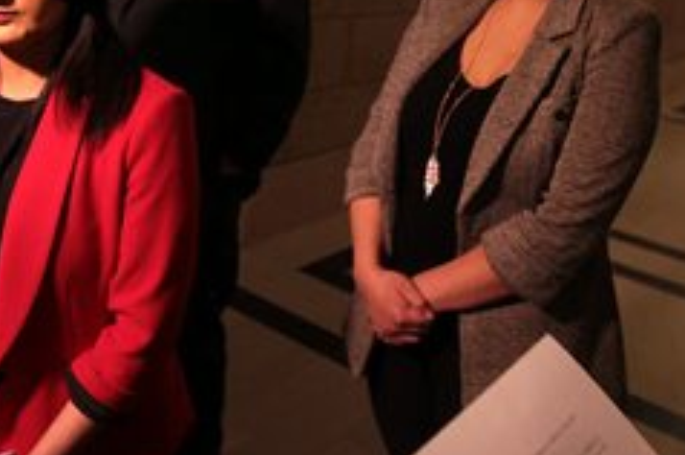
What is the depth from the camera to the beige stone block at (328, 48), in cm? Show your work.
Opposite edges: (331, 16), (325, 87)
Actual size across the view: about 35.4 cm
Size in the image = sqrt((331 - 325)^2 + (87 - 16)^2) = 71 px
Focal length: about 860 px
Depth = focal length * actual size / size in the image = 860 * 35.4 / 71 = 428.8 cm
